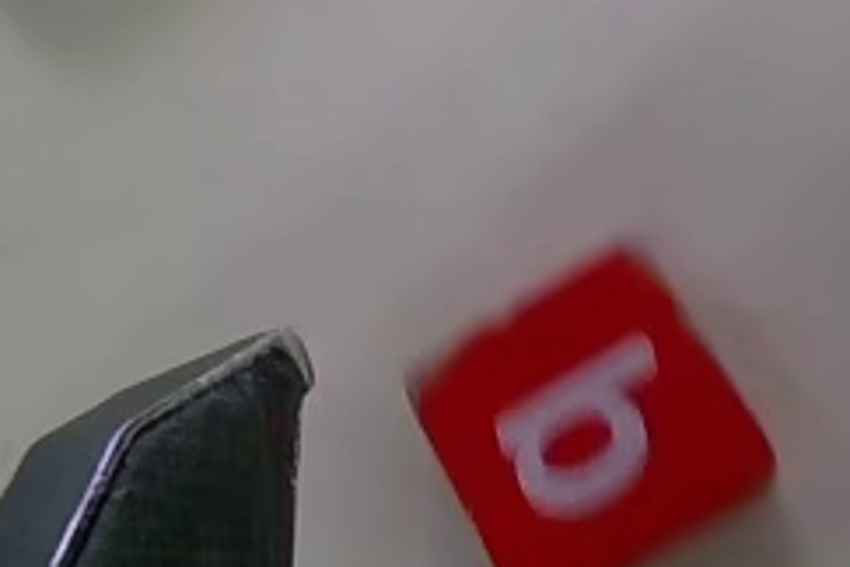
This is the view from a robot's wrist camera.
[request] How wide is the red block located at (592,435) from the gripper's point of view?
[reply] ~3.0 cm.
